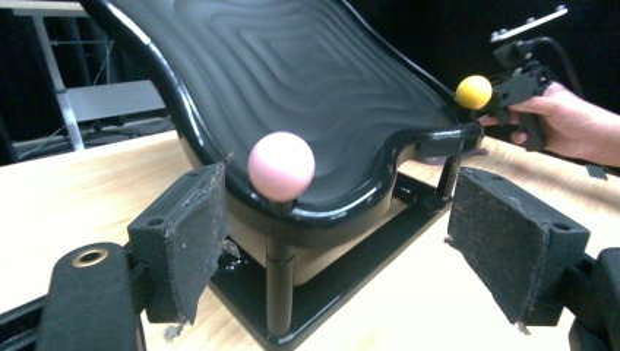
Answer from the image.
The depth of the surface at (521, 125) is 16.6 inches.
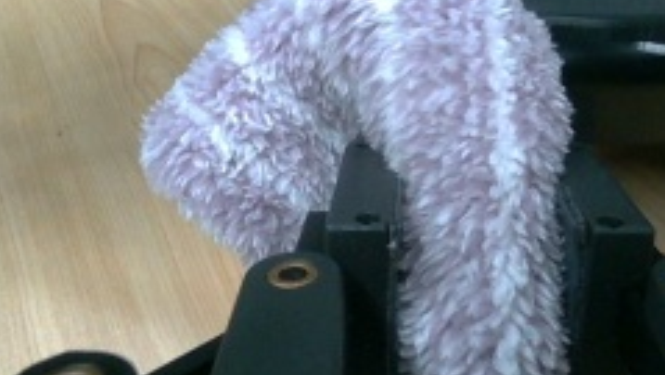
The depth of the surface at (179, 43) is 12.0 inches.
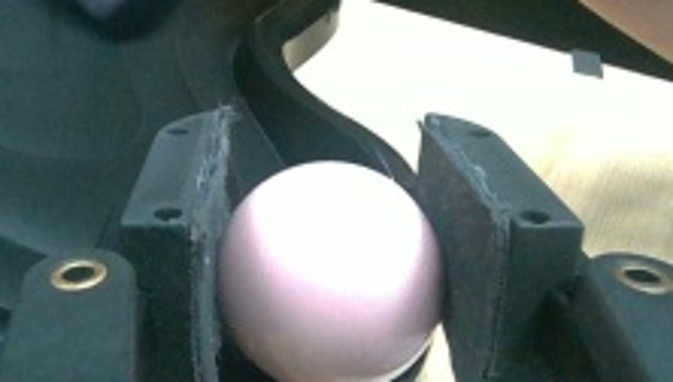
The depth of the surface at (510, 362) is 3.3 inches.
